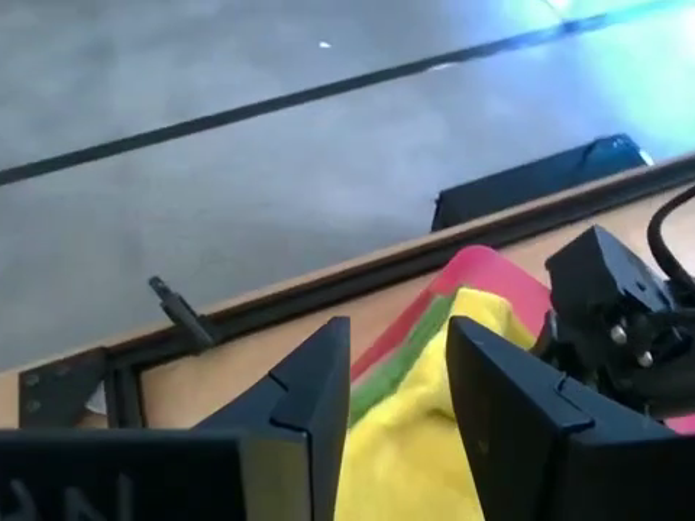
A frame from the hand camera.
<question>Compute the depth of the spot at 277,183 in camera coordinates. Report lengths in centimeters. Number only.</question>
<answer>158</answer>
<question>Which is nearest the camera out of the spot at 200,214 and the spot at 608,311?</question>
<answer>spot at 608,311</answer>
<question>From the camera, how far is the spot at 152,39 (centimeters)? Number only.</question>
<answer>204</answer>
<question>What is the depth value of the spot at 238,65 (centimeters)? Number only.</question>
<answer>193</answer>
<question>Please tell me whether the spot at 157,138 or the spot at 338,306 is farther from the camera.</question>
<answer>spot at 157,138</answer>
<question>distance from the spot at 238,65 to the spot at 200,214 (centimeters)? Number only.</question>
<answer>78</answer>
